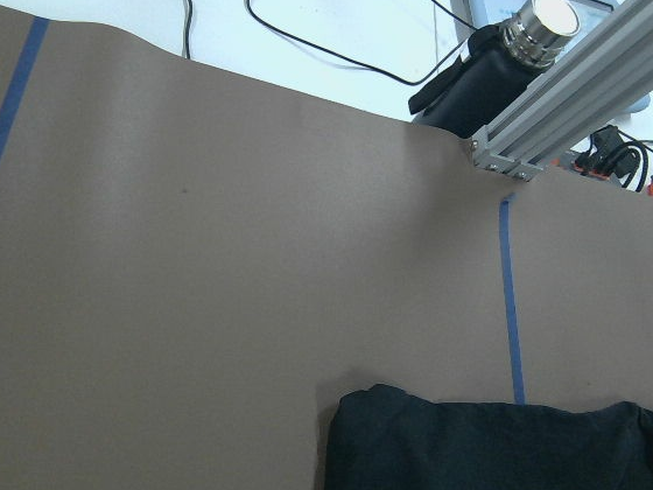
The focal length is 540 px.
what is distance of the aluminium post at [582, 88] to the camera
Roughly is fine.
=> 40 cm
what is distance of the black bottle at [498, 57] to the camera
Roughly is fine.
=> 45 cm
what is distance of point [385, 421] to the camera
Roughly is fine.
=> 36 cm
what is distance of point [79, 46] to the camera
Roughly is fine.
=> 40 cm
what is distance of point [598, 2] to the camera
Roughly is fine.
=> 84 cm
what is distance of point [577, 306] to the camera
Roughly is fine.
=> 48 cm
